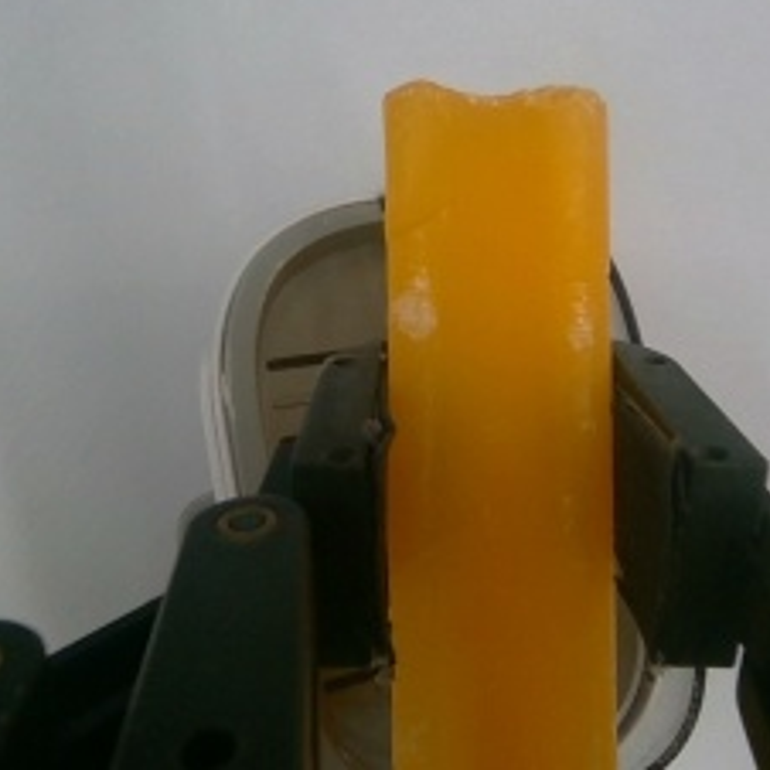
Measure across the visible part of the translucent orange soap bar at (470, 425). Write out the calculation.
True size ≈ 2.6 cm
Edges: (395, 427), (606, 424)
Apparent size = √((606 - 395)² + (427 - 424)²) = 211 px
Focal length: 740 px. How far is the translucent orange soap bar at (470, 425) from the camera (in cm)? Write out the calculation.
Distance = focal length × true size / apparent size = 740 × 2.6 / 211 = 9.1 cm
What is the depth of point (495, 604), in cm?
8.7
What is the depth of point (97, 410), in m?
0.190
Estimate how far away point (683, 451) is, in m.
0.076
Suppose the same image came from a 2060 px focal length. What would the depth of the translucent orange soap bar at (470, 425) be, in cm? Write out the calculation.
Distance = focal length × true size / apparent size = 2060 × 2.6 / 211 = 25.4 cm
